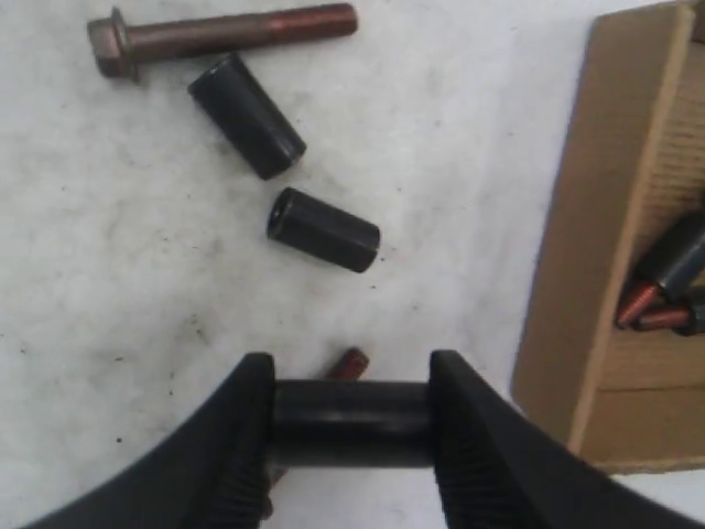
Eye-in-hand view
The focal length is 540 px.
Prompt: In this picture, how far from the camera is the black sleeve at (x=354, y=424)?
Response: 0.109 metres

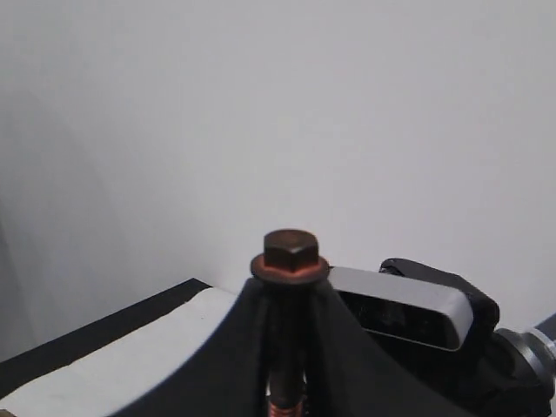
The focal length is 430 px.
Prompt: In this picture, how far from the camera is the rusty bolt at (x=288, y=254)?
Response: 0.101 metres

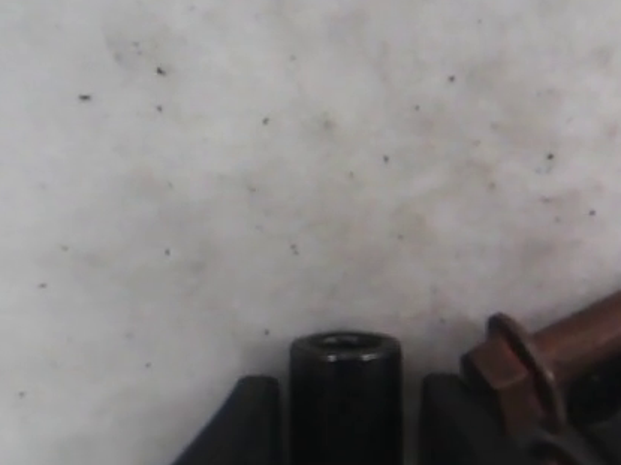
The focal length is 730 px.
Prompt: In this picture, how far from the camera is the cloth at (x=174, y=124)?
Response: 0.120 metres

